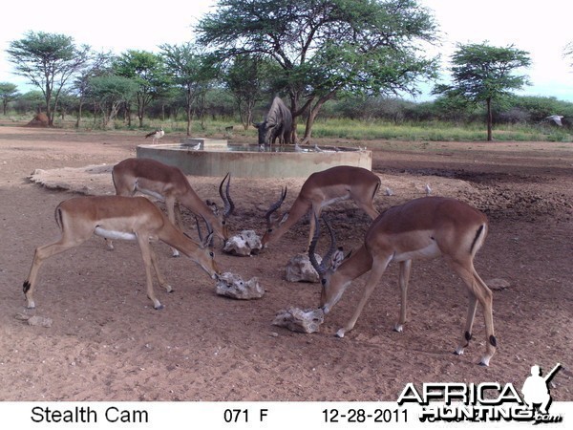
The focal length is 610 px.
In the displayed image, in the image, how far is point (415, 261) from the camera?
7508 millimetres

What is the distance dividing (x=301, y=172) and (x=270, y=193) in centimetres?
149

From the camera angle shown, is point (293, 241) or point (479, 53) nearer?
point (293, 241)

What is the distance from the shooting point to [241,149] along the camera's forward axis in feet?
48.7

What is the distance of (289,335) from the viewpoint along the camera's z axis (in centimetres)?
509

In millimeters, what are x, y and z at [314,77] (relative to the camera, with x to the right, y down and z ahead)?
(976, -4749, 21109)

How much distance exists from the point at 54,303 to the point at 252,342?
2.08 metres

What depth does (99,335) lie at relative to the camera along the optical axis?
497cm

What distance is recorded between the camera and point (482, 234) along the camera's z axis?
465 cm

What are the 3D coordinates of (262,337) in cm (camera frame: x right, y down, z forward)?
(-20, 101, 504)

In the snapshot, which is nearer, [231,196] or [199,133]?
[231,196]

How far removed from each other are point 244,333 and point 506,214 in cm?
640

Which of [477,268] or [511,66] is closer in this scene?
[477,268]

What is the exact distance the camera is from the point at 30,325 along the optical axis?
513 centimetres

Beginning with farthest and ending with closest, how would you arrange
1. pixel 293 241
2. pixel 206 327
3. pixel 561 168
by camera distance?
pixel 561 168
pixel 293 241
pixel 206 327

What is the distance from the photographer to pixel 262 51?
886 inches

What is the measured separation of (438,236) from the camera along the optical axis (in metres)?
4.77

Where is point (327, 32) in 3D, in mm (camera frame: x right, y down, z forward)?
(1513, -6781, 22703)

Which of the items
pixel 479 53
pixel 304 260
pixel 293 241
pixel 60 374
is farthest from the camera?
pixel 479 53

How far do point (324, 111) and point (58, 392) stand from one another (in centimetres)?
4979

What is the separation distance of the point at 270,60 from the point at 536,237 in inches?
679

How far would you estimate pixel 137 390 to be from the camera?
13.1ft

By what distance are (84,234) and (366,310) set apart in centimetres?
275
